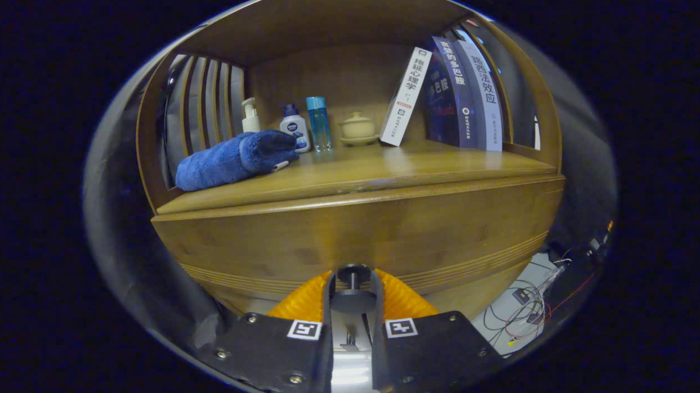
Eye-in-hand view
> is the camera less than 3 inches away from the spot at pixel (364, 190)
No.
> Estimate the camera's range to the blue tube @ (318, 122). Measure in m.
I'd say 0.349 meters.
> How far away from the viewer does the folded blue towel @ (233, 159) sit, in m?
Its depth is about 0.171 meters.
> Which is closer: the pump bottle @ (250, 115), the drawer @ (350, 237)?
Going with the drawer.
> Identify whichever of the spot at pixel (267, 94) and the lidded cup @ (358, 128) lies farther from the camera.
The spot at pixel (267, 94) is the farther one.
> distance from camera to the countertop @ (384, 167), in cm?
Roughly 14.8 centimeters from the viewpoint.
